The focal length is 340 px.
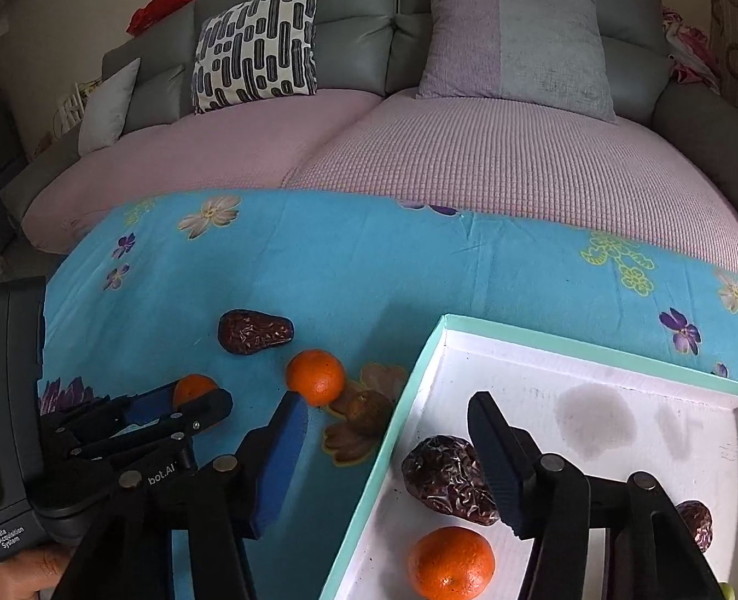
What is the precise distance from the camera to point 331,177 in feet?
1.365

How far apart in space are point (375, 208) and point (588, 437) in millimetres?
267

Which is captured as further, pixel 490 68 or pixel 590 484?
pixel 490 68

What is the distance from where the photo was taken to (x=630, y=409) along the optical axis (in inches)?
6.23

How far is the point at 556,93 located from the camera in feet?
1.545

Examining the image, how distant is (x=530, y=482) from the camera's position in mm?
68

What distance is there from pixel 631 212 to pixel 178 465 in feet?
1.525

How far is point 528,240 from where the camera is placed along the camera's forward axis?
27.0cm

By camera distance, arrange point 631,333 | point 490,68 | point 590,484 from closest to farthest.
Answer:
1. point 590,484
2. point 631,333
3. point 490,68

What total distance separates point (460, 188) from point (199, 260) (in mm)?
288

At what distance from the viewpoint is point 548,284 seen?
0.235 m

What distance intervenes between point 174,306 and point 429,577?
28.7 cm

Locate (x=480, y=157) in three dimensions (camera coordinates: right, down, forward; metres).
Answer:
(0.136, -0.178, 0.376)

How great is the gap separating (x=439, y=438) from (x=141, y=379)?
0.234 m

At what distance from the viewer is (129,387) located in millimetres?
220

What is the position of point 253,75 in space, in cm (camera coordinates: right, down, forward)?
(-29.1, -55.5, 66.1)

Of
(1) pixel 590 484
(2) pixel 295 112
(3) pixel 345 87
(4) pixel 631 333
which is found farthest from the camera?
(3) pixel 345 87

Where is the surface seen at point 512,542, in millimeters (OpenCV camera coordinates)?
(72, 123, 126)

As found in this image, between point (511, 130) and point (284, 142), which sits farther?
point (284, 142)

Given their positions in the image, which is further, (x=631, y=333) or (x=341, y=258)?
(x=341, y=258)

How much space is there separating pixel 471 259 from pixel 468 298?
42 millimetres

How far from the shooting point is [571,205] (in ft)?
1.026

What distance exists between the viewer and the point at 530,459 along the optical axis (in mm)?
76
